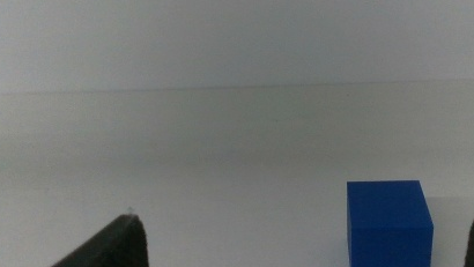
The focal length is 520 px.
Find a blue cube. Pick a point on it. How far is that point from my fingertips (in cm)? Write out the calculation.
Where the fingertips would meet: pixel (308, 253), depth ≈ 11.9 cm
Blue cube: pixel (389, 232), depth ≈ 31.9 cm
Forward = object depth - fingertip depth = 31.9 - 11.9 = 20.0 cm
Right of the fingertips ≈ 6.0 cm
Down from the fingertips ≈ 4.1 cm
Total distance = √(forward² + right² + down²) = √(20.0² + 6.0² + 4.1²) = 21.3 cm
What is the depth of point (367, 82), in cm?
65.3
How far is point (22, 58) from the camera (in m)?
0.661
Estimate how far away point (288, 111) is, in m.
0.588
